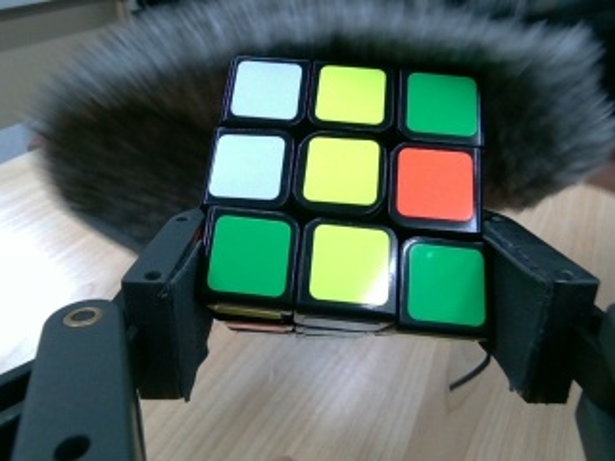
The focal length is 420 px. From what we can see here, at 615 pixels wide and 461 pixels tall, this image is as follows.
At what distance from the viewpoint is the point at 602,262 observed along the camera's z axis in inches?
10.46

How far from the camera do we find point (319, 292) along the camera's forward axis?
0.09 meters

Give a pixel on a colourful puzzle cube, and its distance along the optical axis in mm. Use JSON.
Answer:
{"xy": [344, 198], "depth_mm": 92}

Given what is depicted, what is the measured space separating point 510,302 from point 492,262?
0.01m

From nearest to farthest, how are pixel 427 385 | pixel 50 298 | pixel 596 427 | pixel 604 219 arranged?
pixel 596 427, pixel 427 385, pixel 50 298, pixel 604 219

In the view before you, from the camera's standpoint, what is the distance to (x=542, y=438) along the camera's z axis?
0.587 ft

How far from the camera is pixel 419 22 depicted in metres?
0.12

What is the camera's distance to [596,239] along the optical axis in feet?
0.93

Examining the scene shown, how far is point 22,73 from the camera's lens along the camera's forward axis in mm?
1349

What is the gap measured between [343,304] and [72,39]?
1.76 metres

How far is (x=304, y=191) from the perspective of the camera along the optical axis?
3.63 inches

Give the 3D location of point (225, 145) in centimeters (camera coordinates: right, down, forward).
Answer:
(-1.9, -2.0, 9.4)

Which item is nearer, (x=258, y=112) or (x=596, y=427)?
(x=596, y=427)

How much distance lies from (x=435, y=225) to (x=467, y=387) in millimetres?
141

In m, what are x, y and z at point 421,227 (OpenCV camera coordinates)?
(0.024, -0.001, 0.090)

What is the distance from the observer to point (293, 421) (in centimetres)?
18.8

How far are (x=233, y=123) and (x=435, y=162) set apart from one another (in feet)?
0.15

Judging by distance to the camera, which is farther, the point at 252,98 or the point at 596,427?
the point at 252,98
